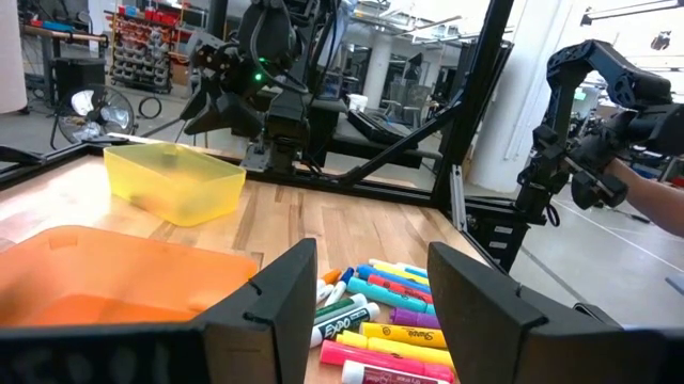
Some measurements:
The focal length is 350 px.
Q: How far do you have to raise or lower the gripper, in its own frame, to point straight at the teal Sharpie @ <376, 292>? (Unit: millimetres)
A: 189 mm down.
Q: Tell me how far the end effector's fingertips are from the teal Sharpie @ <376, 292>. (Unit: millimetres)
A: 309 mm.
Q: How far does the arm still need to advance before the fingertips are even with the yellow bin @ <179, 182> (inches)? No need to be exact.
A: 13 in.
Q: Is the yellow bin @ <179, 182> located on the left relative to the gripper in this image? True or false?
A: True.
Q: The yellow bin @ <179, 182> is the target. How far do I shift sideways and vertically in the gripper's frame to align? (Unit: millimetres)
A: 233 mm left, then 86 mm down.
